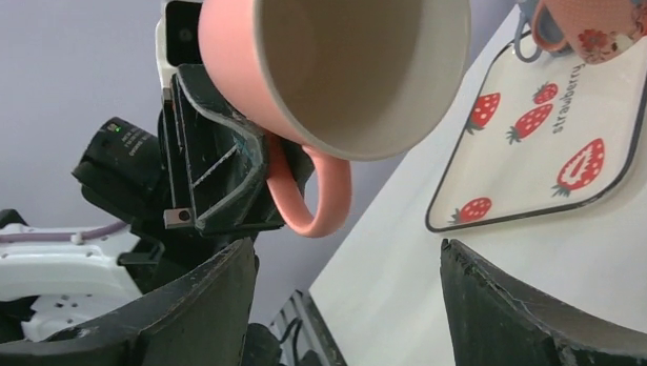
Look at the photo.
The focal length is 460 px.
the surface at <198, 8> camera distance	0.29 metres
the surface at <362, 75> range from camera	0.18 metres
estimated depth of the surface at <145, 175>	0.32 metres
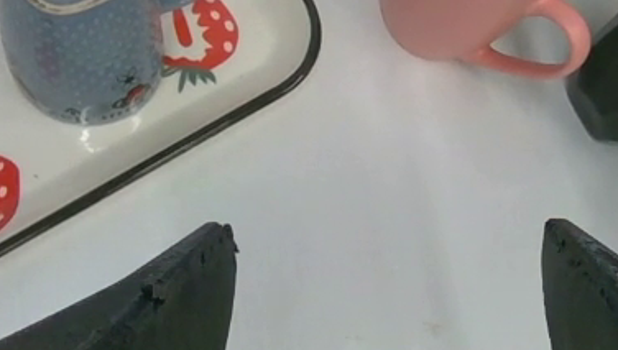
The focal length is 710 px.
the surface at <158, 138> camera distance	0.35 metres
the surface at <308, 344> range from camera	0.34 metres
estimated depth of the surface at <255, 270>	0.35 metres
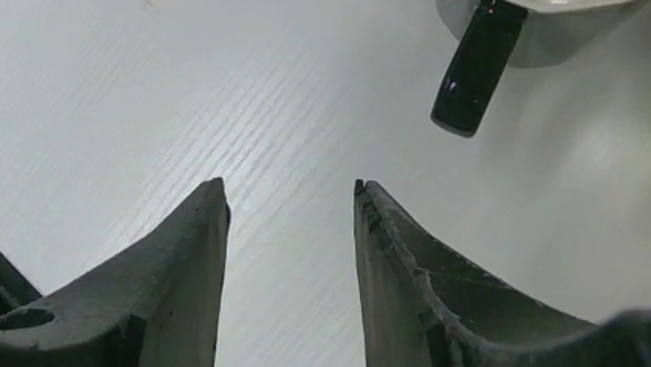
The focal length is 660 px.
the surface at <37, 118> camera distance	0.33 metres
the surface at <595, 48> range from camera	0.29 metres
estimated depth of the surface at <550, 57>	0.25 metres
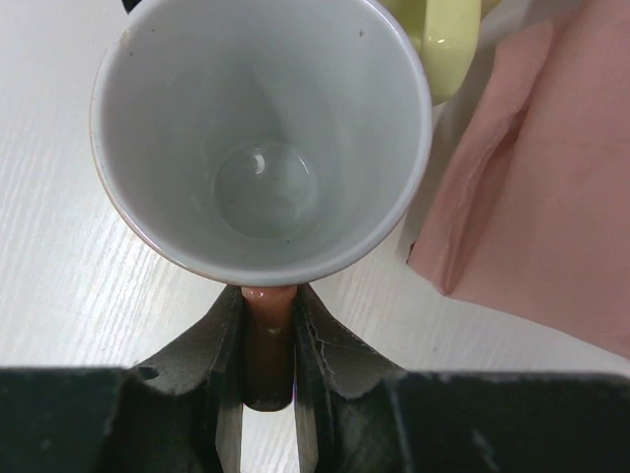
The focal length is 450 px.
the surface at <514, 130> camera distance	0.20 metres
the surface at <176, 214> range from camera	0.12 metres
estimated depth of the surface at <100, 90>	0.10 metres
